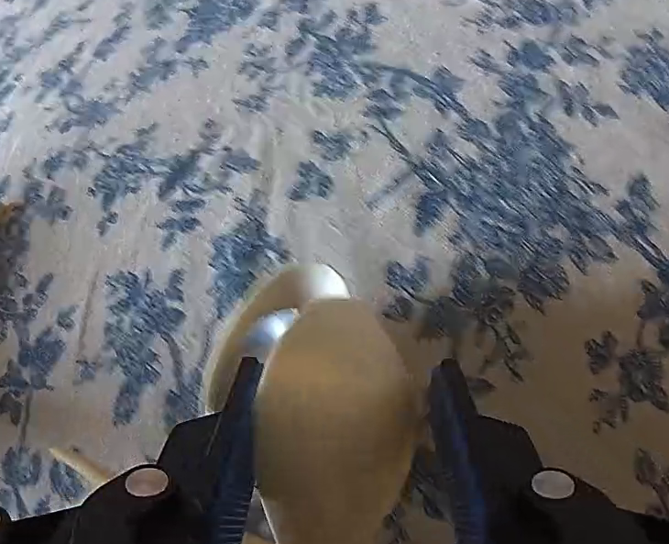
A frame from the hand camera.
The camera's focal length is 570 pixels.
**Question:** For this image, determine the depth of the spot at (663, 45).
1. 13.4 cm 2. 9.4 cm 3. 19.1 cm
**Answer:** 3

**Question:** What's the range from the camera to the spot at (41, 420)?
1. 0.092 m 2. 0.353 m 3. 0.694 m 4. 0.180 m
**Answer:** 4

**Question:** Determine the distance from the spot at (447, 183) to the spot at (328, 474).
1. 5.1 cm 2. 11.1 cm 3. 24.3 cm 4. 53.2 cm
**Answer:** 2

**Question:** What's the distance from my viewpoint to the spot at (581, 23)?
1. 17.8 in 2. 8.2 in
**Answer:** 2

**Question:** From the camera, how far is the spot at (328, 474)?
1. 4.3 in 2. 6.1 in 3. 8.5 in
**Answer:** 1

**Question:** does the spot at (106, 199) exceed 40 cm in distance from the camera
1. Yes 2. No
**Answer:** 2

